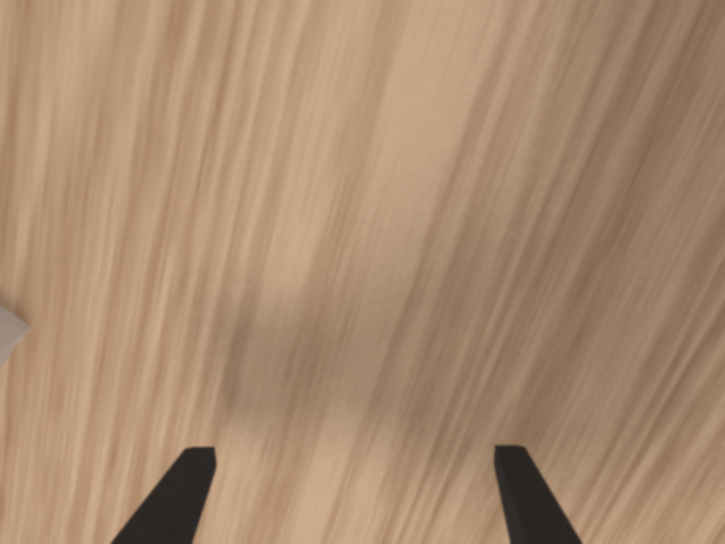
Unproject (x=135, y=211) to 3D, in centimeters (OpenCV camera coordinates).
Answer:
(-5.9, -1.6, 15.9)

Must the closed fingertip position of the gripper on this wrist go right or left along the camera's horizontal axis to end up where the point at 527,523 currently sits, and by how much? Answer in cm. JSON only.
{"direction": "right", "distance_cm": 3.5}

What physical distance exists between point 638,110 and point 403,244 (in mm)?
64

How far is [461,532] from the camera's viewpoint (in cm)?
19.1

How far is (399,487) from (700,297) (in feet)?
0.329

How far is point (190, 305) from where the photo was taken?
16.8 cm

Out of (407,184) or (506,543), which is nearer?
(407,184)

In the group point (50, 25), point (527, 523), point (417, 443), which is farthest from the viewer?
point (417, 443)

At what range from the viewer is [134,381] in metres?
0.177

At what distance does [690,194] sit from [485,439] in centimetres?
8.6

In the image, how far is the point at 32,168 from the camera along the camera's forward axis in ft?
0.513

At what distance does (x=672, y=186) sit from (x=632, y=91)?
1.02 inches

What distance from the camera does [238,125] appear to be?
15.0 centimetres

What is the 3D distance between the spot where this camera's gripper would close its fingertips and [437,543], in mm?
61

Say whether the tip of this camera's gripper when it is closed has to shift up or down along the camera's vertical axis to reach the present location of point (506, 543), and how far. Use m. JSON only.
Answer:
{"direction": "down", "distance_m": 0.039}

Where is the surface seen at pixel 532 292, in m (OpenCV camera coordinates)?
(0.045, 0.006, 0.162)

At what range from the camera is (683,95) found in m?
0.143

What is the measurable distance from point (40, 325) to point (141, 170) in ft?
0.183

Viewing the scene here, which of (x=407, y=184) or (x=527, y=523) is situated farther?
(x=407, y=184)

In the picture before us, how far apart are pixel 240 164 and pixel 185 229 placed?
0.023 m

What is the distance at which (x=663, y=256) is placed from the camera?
0.157 meters

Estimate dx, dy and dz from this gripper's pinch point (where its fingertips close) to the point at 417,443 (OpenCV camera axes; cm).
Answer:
(1.8, 0.5, 2.7)

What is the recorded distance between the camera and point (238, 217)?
0.519 ft

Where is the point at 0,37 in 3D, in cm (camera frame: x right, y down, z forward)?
(-8.6, -5.5, 14.5)

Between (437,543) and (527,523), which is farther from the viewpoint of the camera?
(437,543)

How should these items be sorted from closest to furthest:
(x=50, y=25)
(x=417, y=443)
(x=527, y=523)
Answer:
1. (x=527, y=523)
2. (x=50, y=25)
3. (x=417, y=443)

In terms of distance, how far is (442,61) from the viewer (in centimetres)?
14.3
